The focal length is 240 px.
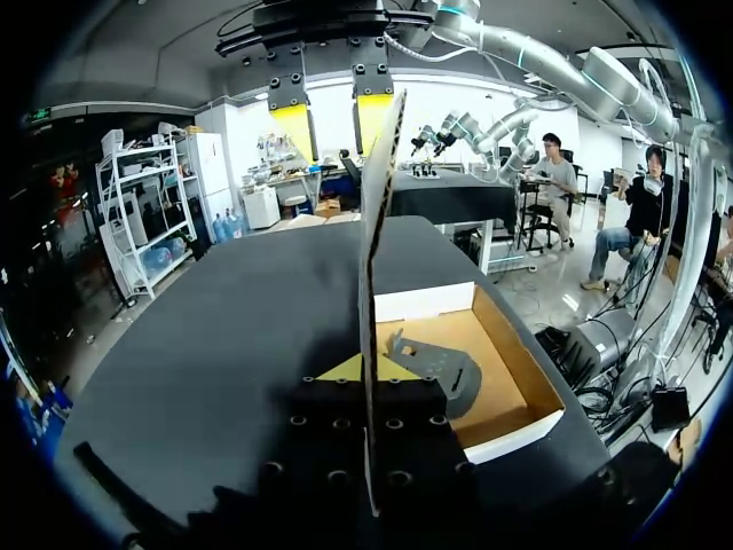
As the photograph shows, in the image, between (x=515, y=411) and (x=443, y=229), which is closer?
(x=515, y=411)

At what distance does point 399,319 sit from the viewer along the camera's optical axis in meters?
0.290

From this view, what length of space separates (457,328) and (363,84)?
0.258 meters

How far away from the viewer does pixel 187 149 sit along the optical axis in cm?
273.9

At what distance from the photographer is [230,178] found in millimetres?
3806

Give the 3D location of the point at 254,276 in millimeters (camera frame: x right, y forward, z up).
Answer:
(-227, 445, -15)

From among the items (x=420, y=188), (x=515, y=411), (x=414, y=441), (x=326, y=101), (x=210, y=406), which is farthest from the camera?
(x=326, y=101)

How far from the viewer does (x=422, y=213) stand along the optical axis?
125.8cm

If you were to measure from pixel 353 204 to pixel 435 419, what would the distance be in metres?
4.101

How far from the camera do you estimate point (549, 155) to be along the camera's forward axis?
6.194 ft

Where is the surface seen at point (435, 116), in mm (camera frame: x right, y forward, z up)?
(1368, 4100, 3124)

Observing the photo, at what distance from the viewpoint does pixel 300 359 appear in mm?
247

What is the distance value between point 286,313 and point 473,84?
5905mm

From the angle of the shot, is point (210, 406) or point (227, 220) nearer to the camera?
point (210, 406)

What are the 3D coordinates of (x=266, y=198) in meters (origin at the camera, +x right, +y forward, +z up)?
(-1.670, 3.584, 1.148)

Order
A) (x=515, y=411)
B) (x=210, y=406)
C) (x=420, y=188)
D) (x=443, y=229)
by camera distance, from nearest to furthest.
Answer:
(x=515, y=411), (x=210, y=406), (x=420, y=188), (x=443, y=229)

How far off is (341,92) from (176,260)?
4164mm

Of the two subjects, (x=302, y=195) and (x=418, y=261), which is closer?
(x=418, y=261)

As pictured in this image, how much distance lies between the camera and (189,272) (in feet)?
1.684

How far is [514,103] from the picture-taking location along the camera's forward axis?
40.53 inches

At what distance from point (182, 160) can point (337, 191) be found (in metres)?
2.811

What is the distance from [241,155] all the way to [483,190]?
4.643 metres

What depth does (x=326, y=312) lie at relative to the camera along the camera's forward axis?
0.323 meters
